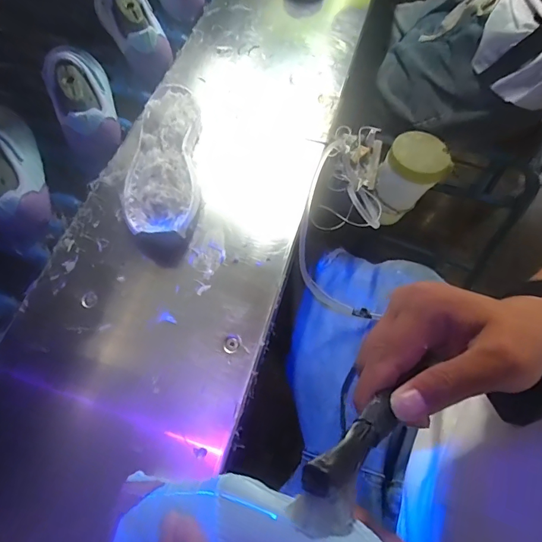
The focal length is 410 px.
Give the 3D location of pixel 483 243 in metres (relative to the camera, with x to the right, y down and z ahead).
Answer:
(0.623, -0.084, 1.226)

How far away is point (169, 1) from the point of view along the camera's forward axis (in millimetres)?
627

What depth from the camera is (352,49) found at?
57.7 centimetres

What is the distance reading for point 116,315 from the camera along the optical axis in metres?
0.41

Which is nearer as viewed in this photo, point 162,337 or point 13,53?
point 162,337

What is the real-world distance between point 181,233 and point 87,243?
111 millimetres

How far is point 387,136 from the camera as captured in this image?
88.2 centimetres

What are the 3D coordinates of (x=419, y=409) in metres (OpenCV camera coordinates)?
(0.079, 0.073, 0.226)

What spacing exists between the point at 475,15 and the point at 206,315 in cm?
70.3

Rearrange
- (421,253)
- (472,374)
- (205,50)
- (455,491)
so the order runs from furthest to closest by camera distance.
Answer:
(421,253) → (205,50) → (455,491) → (472,374)

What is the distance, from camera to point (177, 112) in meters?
0.47

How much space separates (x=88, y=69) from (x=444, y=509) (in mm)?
592

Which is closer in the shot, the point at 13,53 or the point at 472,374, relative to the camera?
the point at 472,374

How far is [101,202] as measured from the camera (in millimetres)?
459

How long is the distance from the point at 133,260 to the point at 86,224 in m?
0.08

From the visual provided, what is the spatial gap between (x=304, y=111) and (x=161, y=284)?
288mm

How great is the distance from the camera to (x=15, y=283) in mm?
447

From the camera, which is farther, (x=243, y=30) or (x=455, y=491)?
(x=243, y=30)

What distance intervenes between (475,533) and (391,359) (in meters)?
0.15

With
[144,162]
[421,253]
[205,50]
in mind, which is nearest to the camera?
[144,162]

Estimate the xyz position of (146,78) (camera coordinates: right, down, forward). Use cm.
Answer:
(-18.5, -28.6, 59.1)

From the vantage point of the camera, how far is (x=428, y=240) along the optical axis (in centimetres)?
125.6

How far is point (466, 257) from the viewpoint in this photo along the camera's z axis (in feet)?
3.65
